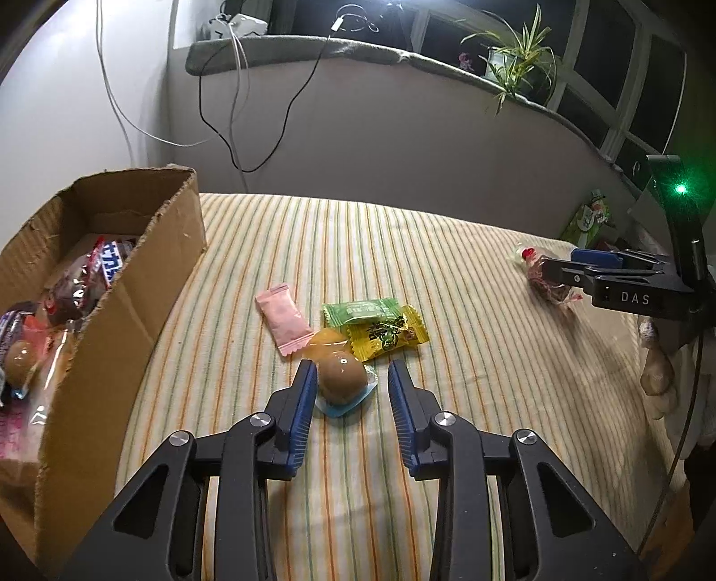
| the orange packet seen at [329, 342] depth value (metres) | 0.15 |
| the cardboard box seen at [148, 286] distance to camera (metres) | 0.12 |
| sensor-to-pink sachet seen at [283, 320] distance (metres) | 0.16 |
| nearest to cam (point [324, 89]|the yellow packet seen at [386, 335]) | yellow packet seen at [386, 335] |
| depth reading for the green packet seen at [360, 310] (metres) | 0.17 |
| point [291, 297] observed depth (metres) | 0.18 |
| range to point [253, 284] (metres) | 0.18 |
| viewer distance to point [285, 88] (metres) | 0.41 |
